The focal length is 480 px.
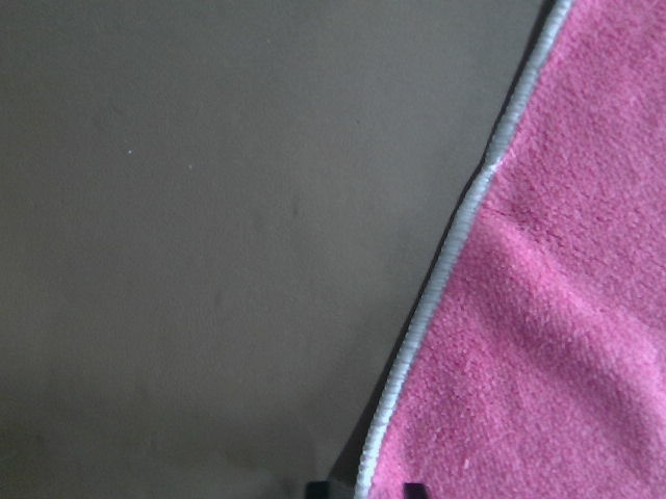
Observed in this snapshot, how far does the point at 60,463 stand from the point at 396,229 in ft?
0.45

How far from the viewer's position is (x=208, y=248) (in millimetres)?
165

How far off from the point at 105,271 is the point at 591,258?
168 millimetres

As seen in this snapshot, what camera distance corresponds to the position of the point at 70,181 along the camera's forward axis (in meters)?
0.16

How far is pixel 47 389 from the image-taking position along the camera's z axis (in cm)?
15.8

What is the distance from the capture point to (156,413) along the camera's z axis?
16.1 cm

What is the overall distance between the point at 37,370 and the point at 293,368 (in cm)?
8.4

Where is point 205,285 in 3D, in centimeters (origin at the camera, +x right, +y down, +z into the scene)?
(-4.3, 1.1, 16.5)

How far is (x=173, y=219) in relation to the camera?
0.17 m

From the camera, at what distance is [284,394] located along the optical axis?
6.50 inches

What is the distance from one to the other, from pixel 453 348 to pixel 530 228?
0.05 meters

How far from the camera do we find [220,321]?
0.16 m

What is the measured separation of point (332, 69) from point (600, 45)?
100 millimetres

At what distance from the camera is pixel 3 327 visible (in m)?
0.16

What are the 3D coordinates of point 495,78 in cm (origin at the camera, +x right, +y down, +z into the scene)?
(5.9, -6.4, 17.7)

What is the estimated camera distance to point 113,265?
16.2 centimetres

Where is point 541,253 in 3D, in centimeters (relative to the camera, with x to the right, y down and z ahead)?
(7.3, 0.0, 17.0)

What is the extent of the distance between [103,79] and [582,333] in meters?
0.19
